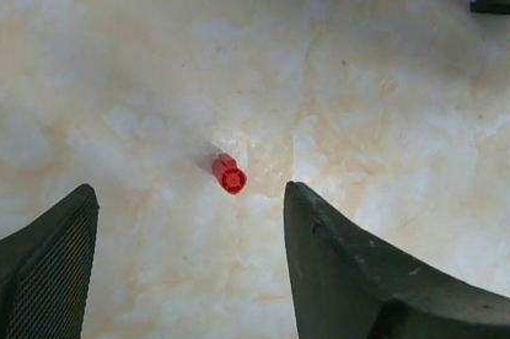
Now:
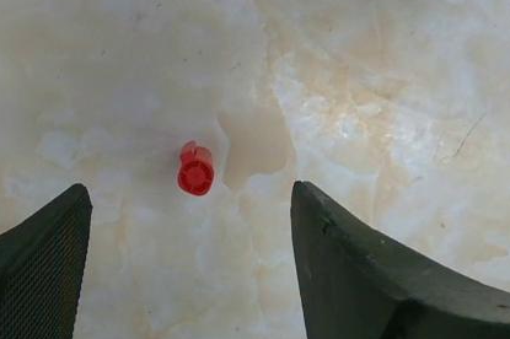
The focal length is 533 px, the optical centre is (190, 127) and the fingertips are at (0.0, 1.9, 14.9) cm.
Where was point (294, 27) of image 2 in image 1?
[323, 99]
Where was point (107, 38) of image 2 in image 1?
[189, 55]
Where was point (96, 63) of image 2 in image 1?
[174, 69]
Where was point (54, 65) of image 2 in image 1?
[142, 58]
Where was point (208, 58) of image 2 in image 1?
[256, 98]
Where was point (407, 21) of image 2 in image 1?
[400, 125]
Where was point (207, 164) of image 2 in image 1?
[243, 174]
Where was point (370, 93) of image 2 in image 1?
[357, 166]
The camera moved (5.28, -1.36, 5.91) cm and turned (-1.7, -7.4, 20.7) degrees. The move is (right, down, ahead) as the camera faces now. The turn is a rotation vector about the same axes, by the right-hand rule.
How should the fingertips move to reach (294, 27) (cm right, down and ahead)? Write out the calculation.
In image 1: (323, 99)
Lens distortion: small
Corrected for the turn = (323, 99) rotated by (1.7, 7.4, -20.7) degrees = (375, 22)
Disparity in x = 375 - 294 = 81 px
Pixels from centre = 375 - 190 = 185 px
Depth = (focal length · move right - pixels from centre · move ahead) / disparity = (533 · 5.28 - 185 · 5.91) / 81 = (2814.24 - 1093.35) / 81 = 1720.89 / 81 = 21.2 cm
Right of the camera = (x - centre x) · depth / focal length = (294 - 190) · 21.2 / 533 = 4.1 cm
Down from the camera = (y - centre y) · depth / focal length = (27 - 127) · 21.2 / 533 = -4.0 cm
From the fingertips = (right, down, depth) - fingertips = (4.1, -4.0, 21.2) - (0.0, 1.9, 14.9) = (4.1, -5.9, 6.3) cm
Between the fingers? no
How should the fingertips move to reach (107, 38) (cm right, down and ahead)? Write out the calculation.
In image 1: (189, 55)
Lens distortion: small
Corrected for the turn = (189, 55) rotated by (1.7, 7.4, -20.7) degrees = (228, 31)
Disparity in x = 228 - 107 = 121 px
Pixels from centre = 228 - 190 = 38 px
Depth = (focal length · move right - pixels from centre · move ahead) / disparity = (533 · 5.28 - 38 · 5.91) / 121 = (2814.24 - 224.58) / 121 = 2589.66 / 121 = 21.4 cm
Right of the camera = (x - centre x) · depth / focal length = (107 - 190) · 21.4 / 533 = -3.3 cm
Down from the camera = (y - centre y) · depth / focal length = (38 - 127) · 21.4 / 533 = -3.6 cm
From the fingertips = (right, down, depth) - fingertips = (-3.3, -3.6, 21.4) - (0.0, 1.9, 14.9) = (-3.3, -5.5, 6.5) cm
Between the fingers? no
